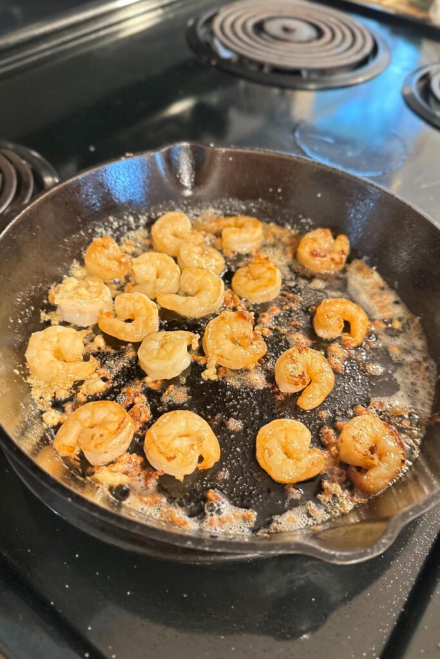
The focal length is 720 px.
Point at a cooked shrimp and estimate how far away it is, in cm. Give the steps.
Pixel: (95, 432)
Endpoints: (53, 443), (134, 423)
Size in the image = sqrt((134 - 53)**2 + (443 - 423)**2) = 83 px
True size ~ 4.8 cm
Depth = focal length * true size / size in the image = 720 * 4.8 / 83 = 41.6 cm
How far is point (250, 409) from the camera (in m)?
0.45
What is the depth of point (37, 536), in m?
0.39
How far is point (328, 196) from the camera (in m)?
0.55
